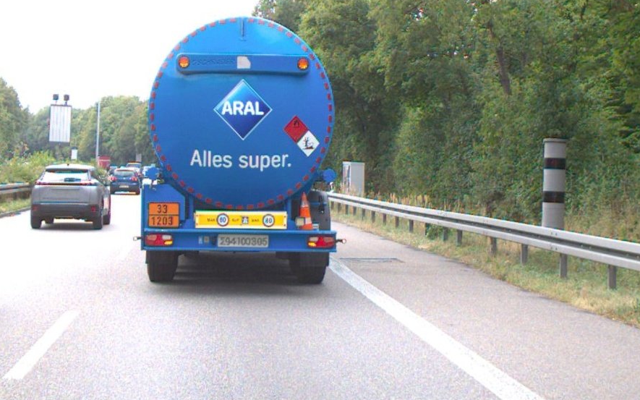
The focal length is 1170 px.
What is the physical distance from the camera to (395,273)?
18.3 metres

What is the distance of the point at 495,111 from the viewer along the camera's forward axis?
109ft

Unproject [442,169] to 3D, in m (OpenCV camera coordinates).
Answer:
(4.00, -0.97, 38.71)

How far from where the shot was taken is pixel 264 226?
16.3 meters

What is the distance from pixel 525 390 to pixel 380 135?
45.5 m

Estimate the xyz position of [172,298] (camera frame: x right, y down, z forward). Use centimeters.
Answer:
(-180, 115, 1423)

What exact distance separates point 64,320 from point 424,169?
31336 millimetres

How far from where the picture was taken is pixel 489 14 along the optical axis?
30.4 m

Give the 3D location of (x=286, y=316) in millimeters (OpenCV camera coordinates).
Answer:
(-377, 1210, 12815)

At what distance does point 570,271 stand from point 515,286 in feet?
3.70

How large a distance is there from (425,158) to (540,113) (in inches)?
556

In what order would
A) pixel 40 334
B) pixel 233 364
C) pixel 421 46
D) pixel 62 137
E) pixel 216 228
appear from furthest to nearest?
pixel 62 137
pixel 421 46
pixel 216 228
pixel 40 334
pixel 233 364

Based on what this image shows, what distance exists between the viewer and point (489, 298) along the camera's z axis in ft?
48.6

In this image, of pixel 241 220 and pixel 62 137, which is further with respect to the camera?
pixel 62 137

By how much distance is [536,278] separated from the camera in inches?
672

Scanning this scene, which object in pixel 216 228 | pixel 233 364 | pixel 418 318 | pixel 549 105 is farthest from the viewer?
pixel 549 105

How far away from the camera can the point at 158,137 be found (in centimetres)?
1389

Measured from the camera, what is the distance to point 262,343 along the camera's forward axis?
1071 centimetres

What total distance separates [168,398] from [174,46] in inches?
267

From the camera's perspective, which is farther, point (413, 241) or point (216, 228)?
point (413, 241)

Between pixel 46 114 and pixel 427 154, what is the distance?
107ft

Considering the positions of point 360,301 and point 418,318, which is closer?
point 418,318

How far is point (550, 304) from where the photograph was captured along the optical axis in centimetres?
1431
